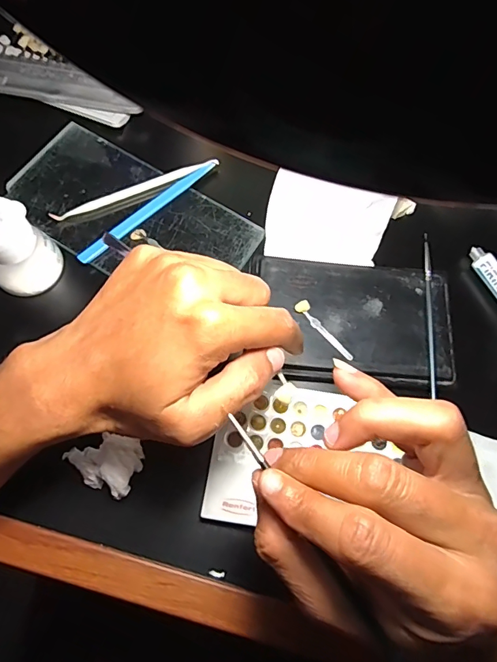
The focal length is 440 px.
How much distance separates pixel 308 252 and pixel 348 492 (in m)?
0.226

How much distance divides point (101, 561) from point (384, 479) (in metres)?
0.199

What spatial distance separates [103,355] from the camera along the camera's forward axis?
210 millimetres

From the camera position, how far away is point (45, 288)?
1.102 ft

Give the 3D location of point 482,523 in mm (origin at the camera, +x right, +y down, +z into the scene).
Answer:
(86, 71, 161)

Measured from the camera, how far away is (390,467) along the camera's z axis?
16.7 centimetres

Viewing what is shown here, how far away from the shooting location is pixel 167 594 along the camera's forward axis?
269 mm

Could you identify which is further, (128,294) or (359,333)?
(359,333)

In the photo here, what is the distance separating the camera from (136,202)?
14.22 inches

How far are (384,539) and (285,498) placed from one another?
4.1cm

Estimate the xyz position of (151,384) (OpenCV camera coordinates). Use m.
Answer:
(-0.044, 0.024, 0.200)

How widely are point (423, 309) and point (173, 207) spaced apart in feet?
0.702

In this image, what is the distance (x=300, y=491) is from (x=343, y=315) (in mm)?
175

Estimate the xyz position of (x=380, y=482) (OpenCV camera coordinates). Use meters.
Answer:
(0.049, 0.056, 0.163)

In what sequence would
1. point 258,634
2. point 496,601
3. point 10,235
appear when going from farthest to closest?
point 10,235 > point 258,634 > point 496,601

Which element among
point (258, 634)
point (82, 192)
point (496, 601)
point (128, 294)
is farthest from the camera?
point (82, 192)

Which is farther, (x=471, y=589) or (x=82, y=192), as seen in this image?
(x=82, y=192)

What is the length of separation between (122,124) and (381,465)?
36.5cm

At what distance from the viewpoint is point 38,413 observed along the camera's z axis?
0.209m

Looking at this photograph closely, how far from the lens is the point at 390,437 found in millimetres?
172

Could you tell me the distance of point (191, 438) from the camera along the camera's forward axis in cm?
20.4

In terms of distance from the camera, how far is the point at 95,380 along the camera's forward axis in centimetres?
21.0

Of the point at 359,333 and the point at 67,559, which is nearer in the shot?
the point at 67,559
